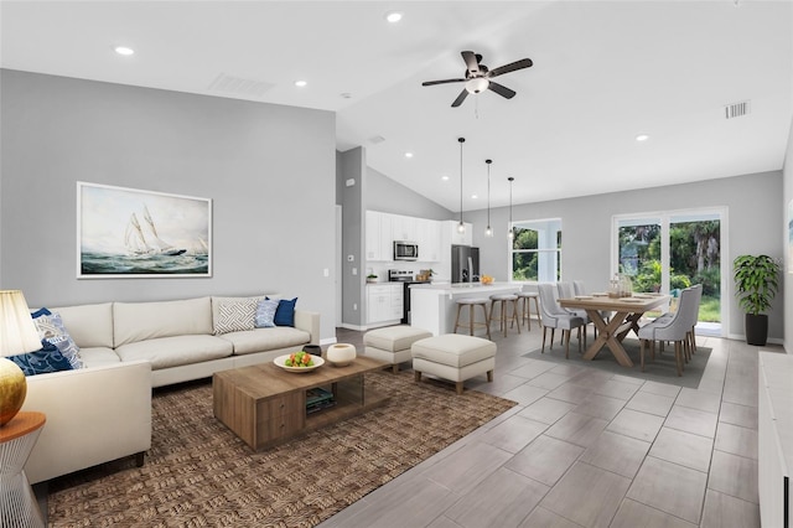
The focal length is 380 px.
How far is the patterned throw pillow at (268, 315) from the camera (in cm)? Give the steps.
Edge pixels: (266, 298), (266, 327)
Actual span ~ 34.1 cm
Apparent span = 327 - 298 = 29 px
Distance = focal length * actual span / apparent span = 380 * 34.1 / 29 = 446.8 cm
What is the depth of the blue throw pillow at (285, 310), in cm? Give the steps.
Edge pixels: (286, 299), (286, 326)
Actual span ~ 32.9 cm
Apparent span = 326 - 299 = 27 px
Distance = focal length * actual span / apparent span = 380 * 32.9 / 27 = 463.0 cm
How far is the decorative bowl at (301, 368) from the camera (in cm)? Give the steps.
Edge pixels: (273, 360), (322, 365)
Actual span ~ 37.6 cm
Apparent span = sqrt((322 - 273)**2 + (365 - 360)**2) = 49 px
Distance = focal length * actual span / apparent span = 380 * 37.6 / 49 = 291.6 cm
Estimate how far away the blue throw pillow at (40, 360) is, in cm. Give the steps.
Edge pixels: (8, 357), (72, 368)
Actual span ~ 36.1 cm
Apparent span = sqrt((72 - 8)**2 + (368 - 357)**2) = 65 px
Distance = focal length * actual span / apparent span = 380 * 36.1 / 65 = 211.0 cm
